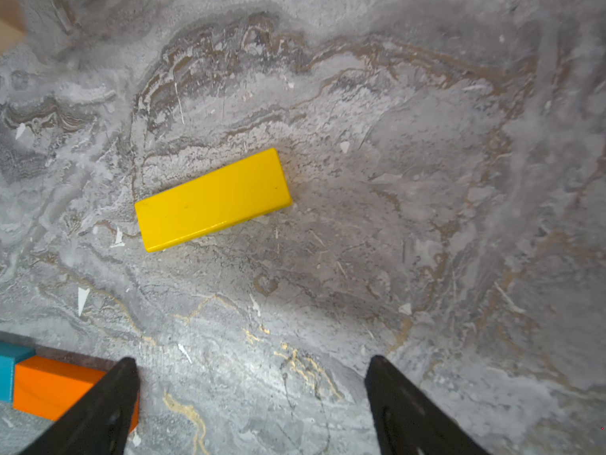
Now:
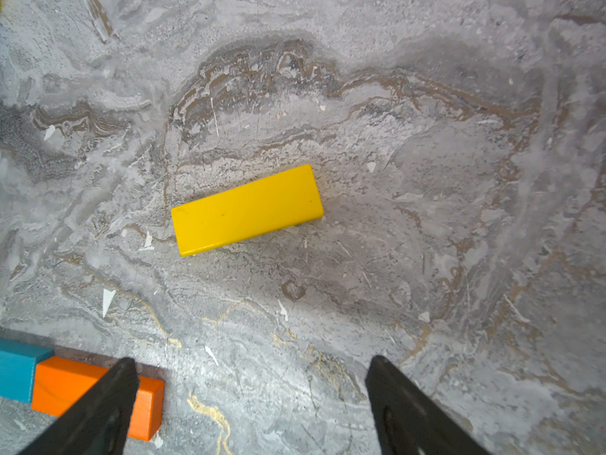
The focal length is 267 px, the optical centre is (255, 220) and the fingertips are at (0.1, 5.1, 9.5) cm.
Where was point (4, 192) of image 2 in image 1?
out of view
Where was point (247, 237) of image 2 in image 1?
[215, 229]
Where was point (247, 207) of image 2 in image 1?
[212, 198]
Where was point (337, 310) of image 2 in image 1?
[312, 304]
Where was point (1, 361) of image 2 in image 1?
out of view
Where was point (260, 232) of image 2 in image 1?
[228, 224]
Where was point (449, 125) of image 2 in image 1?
[431, 95]
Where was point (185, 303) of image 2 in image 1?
[157, 300]
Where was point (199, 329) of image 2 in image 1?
[171, 327]
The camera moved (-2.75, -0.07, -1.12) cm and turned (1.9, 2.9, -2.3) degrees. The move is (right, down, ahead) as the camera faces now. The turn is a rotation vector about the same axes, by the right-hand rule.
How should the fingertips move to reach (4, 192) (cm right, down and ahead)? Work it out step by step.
Same point in image 1: out of view, so can't triangulate
Estimated depth ≈ 21.6 cm
Right of the camera = (x - centre x) * depth / focal length = (4 - 255) * 21.6 / 267 = -20.3 cm
Down from the camera = (y - centre y) * depth / focal length = (192 - 220) * 21.6 / 267 = -2.3 cm
Offset = (right, down, depth) - fingertips = (-20.3, -2.3, 21.6) - (0.1, 5.1, 9.5) = (-20.4, -7.4, 12.1) cm
Between the fingers? no
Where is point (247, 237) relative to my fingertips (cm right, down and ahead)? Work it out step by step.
Same point in image 1: (215, 229)
Lens distortion: small
With the camera's turn undone = (215, 229) rotated by (-1.9, -2.9, 2.3) degrees = (200, 236)
Parallax in x = 200 - 247 = -47 px
Pixels from centre = 200 - 255 = -55 px
Depth = (focal length * move right - pixels from centre * move ahead) / parallax = (267 * (-2.75) - (-55) * (-1.12)) / (-47) = (-734.25 - 61.6) / (-47) = -795.85 / (-47) = 16.9 cm
Right of the camera = (x - centre x) * depth / focal length = (247 - 255) * 16.9 / 267 = -0.5 cm
Down from the camera = (y - centre y) * depth / focal length = (237 - 220) * 16.9 / 267 = 1.1 cm
Offset = (right, down, depth) - fingertips = (-0.5, 1.1, 16.9) - (0.1, 5.1, 9.5) = (-0.6, -4.0, 7.4) cm
Between the fingers? no
